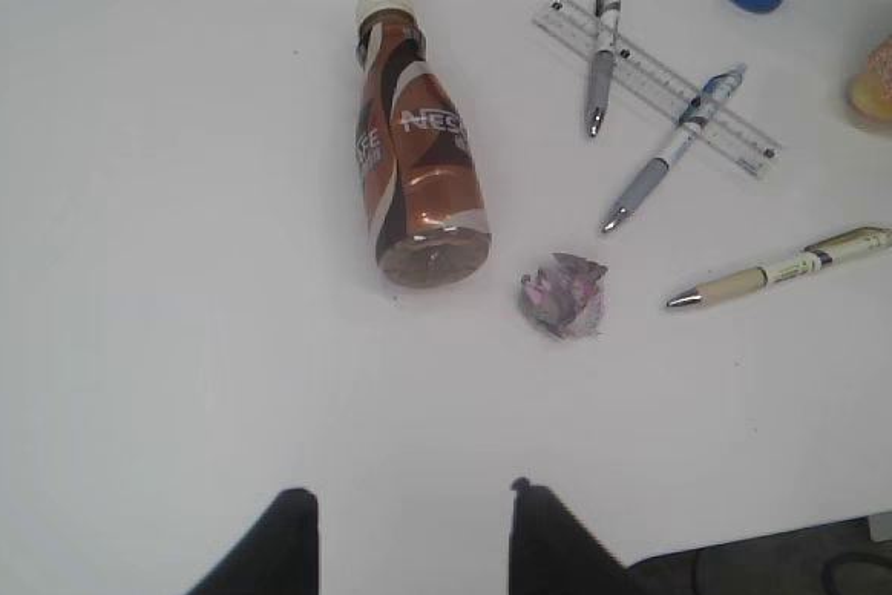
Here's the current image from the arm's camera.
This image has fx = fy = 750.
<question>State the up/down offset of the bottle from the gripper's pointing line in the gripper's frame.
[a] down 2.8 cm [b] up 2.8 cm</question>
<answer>[b]</answer>
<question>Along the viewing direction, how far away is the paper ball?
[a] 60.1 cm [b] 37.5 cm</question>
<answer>[b]</answer>
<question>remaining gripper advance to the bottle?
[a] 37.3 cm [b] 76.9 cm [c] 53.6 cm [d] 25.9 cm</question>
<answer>[d]</answer>
